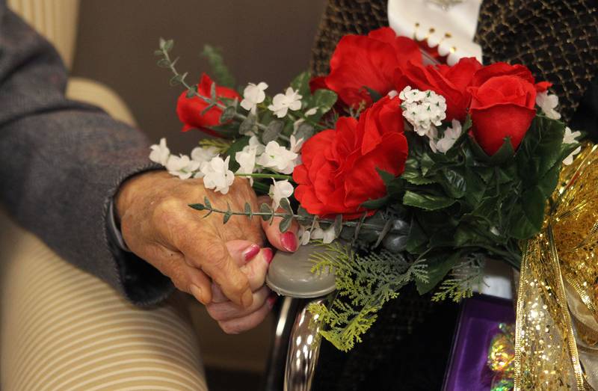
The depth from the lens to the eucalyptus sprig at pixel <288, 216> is 64.6 cm.
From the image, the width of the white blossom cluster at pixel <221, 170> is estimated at 4.2 cm.
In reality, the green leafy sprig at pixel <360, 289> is 5.7 cm wide.
